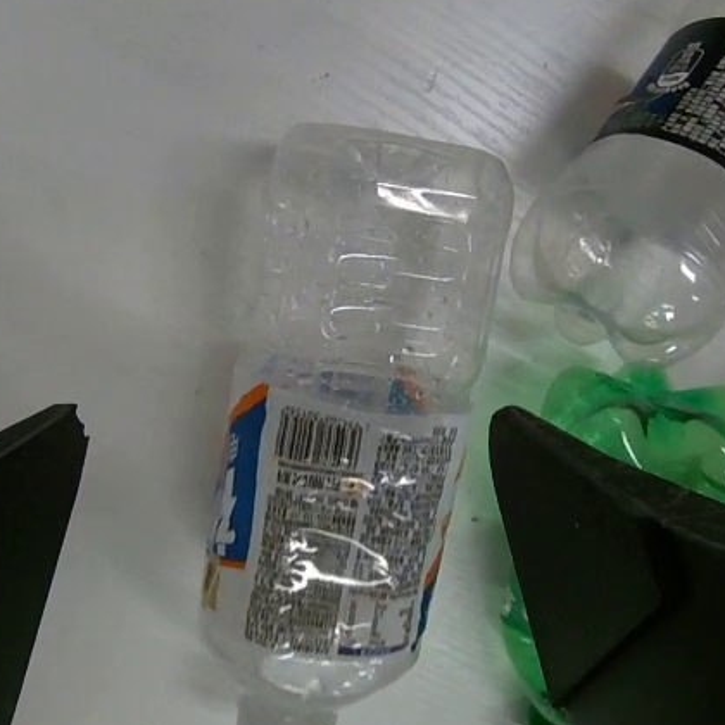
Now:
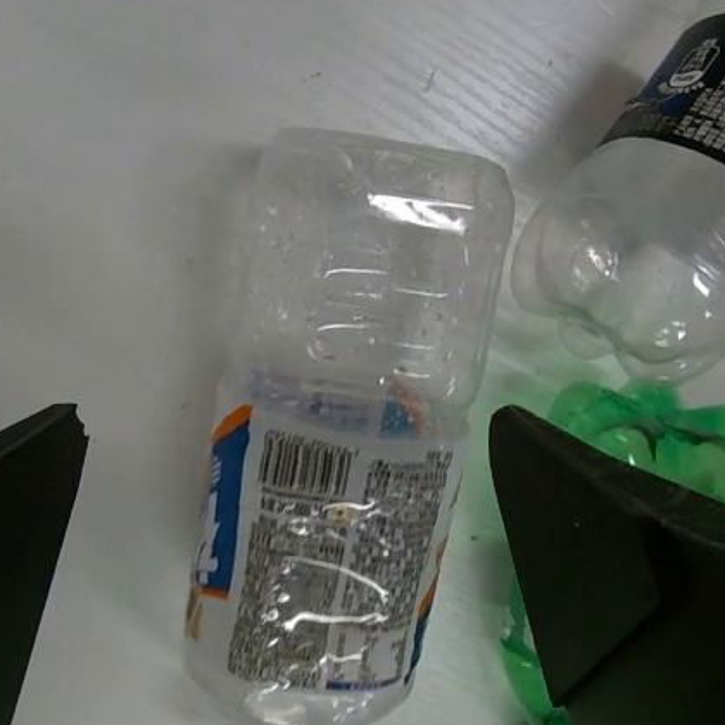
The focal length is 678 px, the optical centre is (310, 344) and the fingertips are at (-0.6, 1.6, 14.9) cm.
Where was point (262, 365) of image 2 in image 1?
[278, 346]
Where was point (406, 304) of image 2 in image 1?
[413, 288]
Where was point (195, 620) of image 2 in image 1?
[213, 591]
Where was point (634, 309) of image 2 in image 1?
[625, 296]
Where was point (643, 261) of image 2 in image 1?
[633, 251]
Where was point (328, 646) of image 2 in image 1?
[340, 613]
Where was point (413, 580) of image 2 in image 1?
[420, 550]
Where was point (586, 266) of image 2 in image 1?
[579, 256]
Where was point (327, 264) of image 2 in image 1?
[340, 250]
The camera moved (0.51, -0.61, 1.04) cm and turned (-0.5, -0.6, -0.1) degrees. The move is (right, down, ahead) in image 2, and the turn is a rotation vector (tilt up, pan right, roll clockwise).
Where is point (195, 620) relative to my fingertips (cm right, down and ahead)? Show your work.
Same point in image 1: (213, 591)
Lens distortion: small
Corrected for the turn = (213, 591) rotated by (0.5, 0.6, 0.1) degrees = (220, 584)
Parallax in y = 584 − 620 = -36 px
Pixels from centre = 584 − 344 = 240 px
Depth = (focal length × move down − pixels from centre × move ahead) / parallax = (678 × (-0.61) − 240 × 1.04) / (-36) = (-413.58 − 249.6) / (-36) = -663.18 / (-36) = 18.4 cm
Right of the camera = (x − centre x) × depth / focal length = (195 − 310) × 18.4 / 678 = -3.1 cm
Down from the camera = (y − centre y) × depth / focal length = (620 − 344) × 18.4 / 678 = 7.5 cm
From the fingertips = (right, down, depth) − fingertips = (-3.1, 7.5, 18.4) − (-0.6, 1.6, 14.9) = (-2.5, 5.9, 3.5) cm
Between the fingers? no
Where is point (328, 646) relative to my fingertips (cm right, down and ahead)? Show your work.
Same point in image 1: (340, 613)
Lens distortion: small
Corrected for the turn = (340, 613) rotated by (0.5, 0.6, 0.1) degrees = (347, 606)
Parallax in y = 606 − 646 = -40 px
Pixels from centre = 606 − 344 = 262 px
Depth = (focal length × move down − pixels from centre × move ahead) / parallax = (678 × (-0.61) − 262 × 1.04) / (-40) = (-413.58 − 272.48) / (-40) = -686.06 / (-40) = 17.2 cm
Right of the camera = (x − centre x) × depth / focal length = (328 − 310) × 17.2 / 678 = 0.5 cm
Down from the camera = (y − centre y) × depth / focal length = (646 − 344) × 17.2 / 678 = 7.7 cm
From the fingertips = (right, down, depth) − fingertips = (0.5, 7.7, 17.2) − (-0.6, 1.6, 14.9) = (1.1, 6.1, 2.3) cm
Between the fingers? no
